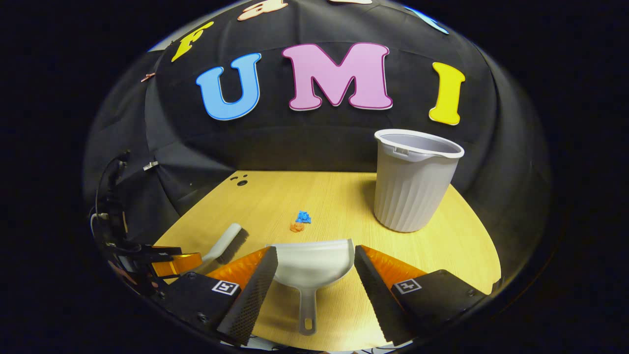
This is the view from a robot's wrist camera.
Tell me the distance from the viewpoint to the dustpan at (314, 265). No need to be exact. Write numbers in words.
thirty centimetres
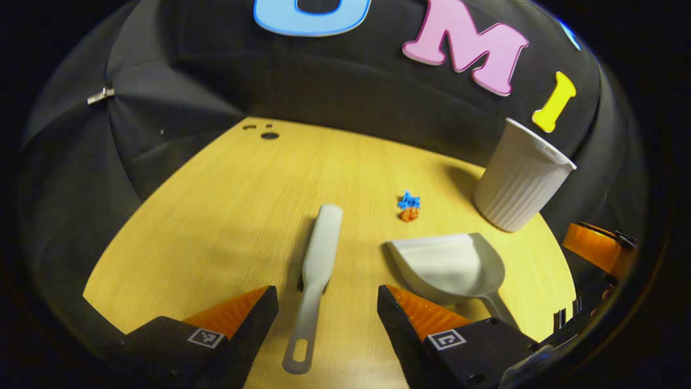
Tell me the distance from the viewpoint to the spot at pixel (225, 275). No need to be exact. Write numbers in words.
twenty-four centimetres
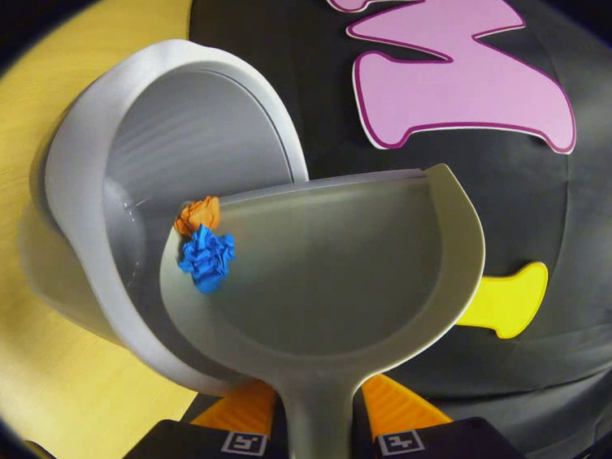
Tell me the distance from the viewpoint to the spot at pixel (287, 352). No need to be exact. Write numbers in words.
fourteen centimetres
